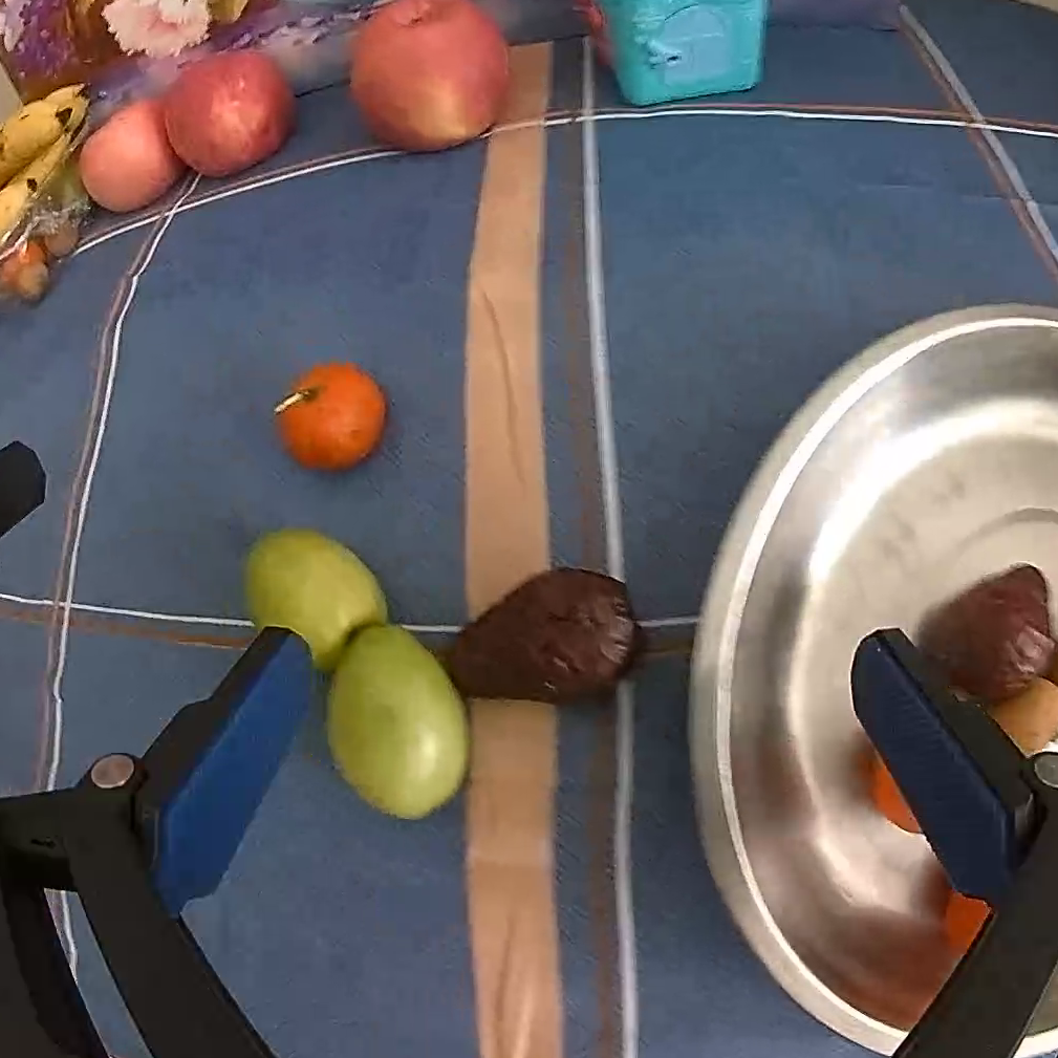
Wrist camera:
**Question:** Does the dark brown wrinkled fruit at pixel x=560, y=640 measure over 1.9 cm across? True or false?
**Answer:** true

**Question:** In the wrist camera's frame, what's the left/right, up/down and forward/back translation from the dark brown wrinkled fruit at pixel x=560, y=640 to the steel plate at pixel x=979, y=441?
**Answer:** 14.0 cm right, 5.1 cm up, 2.8 cm forward

**Question:** Keeping the teal box at pixel x=683, y=6 where it is, which way must the steel plate at pixel x=979, y=441 be moved to reach it, right or left?
**Answer:** left

**Question:** Hey, in this wrist-cam shot, is the dark brown wrinkled fruit at pixel x=560, y=640 down or up from the teal box at pixel x=683, y=6?
**Answer:** down

